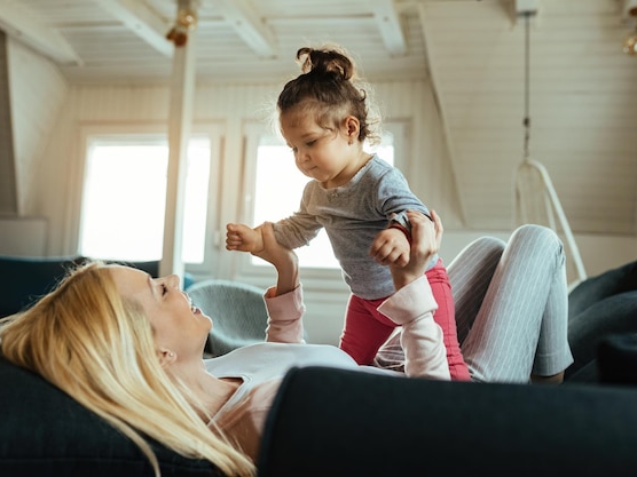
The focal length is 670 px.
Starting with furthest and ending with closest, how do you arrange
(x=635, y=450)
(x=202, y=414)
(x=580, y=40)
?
(x=580, y=40) → (x=202, y=414) → (x=635, y=450)

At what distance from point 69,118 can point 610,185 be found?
170 inches

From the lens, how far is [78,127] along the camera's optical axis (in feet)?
18.7

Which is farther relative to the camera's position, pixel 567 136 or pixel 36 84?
pixel 36 84

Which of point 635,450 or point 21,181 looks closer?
point 635,450

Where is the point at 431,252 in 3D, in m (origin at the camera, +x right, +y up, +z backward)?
(0.19, -0.02, -1.16)

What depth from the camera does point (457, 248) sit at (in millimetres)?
4877

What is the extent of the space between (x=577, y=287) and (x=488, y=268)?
1673 mm

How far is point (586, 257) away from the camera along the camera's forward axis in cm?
470

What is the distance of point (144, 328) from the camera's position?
1033mm

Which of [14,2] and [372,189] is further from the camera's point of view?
[14,2]

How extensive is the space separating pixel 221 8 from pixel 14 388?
3.66 meters

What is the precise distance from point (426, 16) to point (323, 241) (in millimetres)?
1845

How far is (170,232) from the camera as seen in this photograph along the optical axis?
172 inches

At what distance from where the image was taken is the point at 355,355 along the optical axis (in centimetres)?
163

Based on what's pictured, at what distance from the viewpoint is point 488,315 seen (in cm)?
148

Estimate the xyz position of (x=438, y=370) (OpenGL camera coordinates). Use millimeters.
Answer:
(203, -224, -1143)

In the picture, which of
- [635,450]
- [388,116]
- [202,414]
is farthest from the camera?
[388,116]

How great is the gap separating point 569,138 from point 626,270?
7.44 feet

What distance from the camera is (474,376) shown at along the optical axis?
142 centimetres

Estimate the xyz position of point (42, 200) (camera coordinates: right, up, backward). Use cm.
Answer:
(-235, 32, -575)

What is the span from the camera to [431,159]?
4924mm

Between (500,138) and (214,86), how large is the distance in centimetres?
232
